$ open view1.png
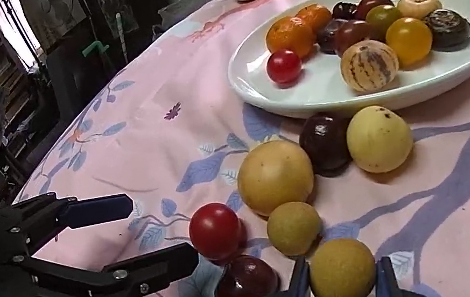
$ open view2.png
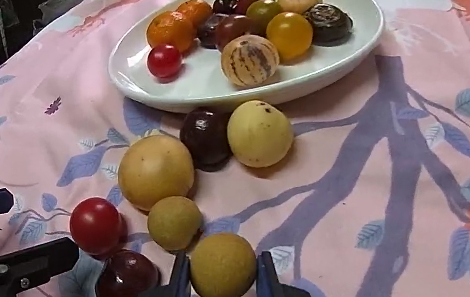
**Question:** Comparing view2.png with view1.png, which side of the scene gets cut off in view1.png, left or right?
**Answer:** right

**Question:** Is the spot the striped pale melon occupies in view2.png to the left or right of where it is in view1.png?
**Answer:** left

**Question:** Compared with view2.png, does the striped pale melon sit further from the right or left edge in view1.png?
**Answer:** left

